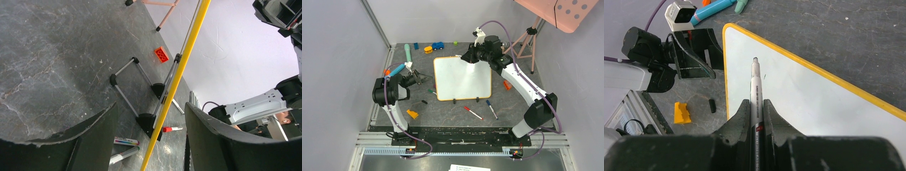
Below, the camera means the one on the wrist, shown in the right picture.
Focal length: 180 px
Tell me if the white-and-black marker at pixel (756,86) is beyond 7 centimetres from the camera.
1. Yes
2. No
1. Yes
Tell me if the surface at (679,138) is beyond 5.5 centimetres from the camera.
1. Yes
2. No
2. No
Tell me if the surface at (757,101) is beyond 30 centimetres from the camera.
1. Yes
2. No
2. No
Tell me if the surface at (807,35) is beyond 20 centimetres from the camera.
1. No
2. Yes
2. Yes
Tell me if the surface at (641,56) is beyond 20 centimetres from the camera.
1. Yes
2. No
1. Yes
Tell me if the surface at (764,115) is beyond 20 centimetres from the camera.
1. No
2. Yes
1. No
